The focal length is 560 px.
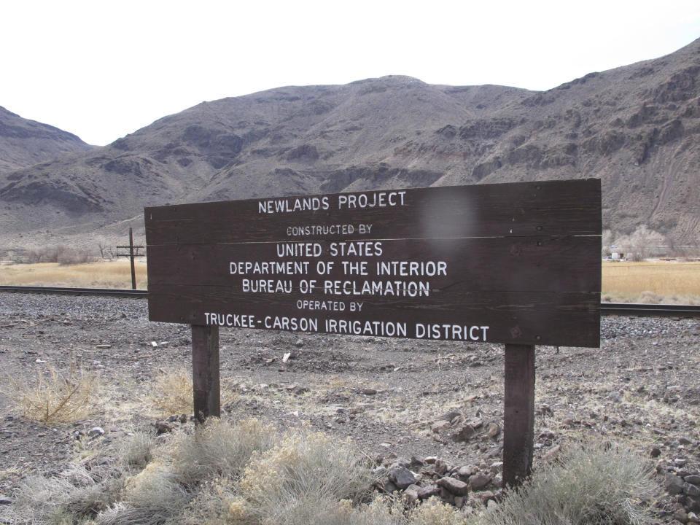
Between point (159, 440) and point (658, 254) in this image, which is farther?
point (658, 254)

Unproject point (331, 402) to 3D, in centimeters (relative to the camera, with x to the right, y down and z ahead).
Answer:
(-22, 164, 658)

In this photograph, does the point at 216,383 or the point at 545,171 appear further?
the point at 545,171

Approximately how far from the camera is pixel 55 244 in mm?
77938

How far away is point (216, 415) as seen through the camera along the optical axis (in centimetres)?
476

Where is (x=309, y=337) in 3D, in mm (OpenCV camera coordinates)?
(-756, 1397, 10438)

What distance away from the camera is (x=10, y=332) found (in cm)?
1171

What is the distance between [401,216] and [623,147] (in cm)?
7619

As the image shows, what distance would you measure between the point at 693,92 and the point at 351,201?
274 feet

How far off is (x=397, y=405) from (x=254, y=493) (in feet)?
10.1

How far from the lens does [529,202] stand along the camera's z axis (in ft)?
11.0

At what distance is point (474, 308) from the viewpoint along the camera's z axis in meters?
3.55

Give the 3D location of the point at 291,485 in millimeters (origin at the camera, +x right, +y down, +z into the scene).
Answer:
(-379, 1444, 3607)

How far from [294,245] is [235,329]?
746 centimetres

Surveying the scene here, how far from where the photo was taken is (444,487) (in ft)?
12.5

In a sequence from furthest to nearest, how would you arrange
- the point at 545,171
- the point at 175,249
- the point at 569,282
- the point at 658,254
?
the point at 545,171
the point at 658,254
the point at 175,249
the point at 569,282

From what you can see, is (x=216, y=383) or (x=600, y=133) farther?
(x=600, y=133)

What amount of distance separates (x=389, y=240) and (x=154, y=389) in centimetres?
453

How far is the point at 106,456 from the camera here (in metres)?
4.77

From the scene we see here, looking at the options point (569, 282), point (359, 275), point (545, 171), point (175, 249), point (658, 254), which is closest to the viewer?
point (569, 282)

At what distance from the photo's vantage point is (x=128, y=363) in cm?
902

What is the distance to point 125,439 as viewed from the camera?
485 cm

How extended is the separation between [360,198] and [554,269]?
1.37 m
